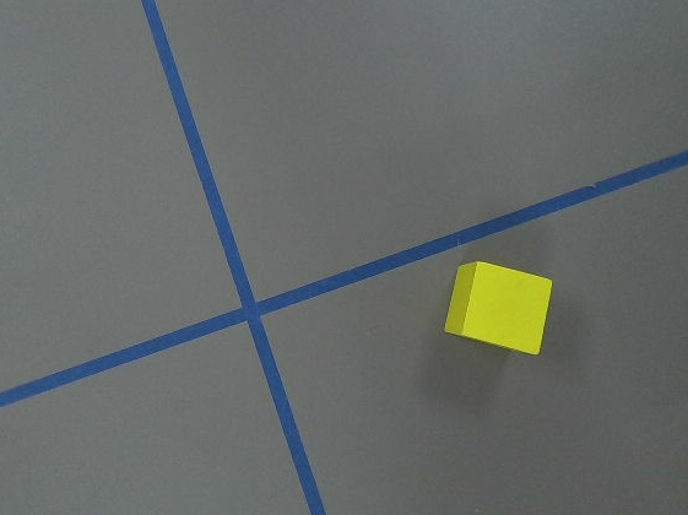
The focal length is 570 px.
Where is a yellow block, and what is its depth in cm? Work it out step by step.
Pixel: (498, 303)
Endpoints: (490, 342), (509, 268)
Apparent size = sqrt((509 - 490)^2 + (342 - 268)^2) = 76 px
Physical size: about 4.9 cm
Distance = focal length * physical size / apparent size = 570 * 4.9 / 76 = 36.8 cm
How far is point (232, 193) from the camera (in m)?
0.43
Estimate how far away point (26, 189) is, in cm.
43.2
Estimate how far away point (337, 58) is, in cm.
43.8
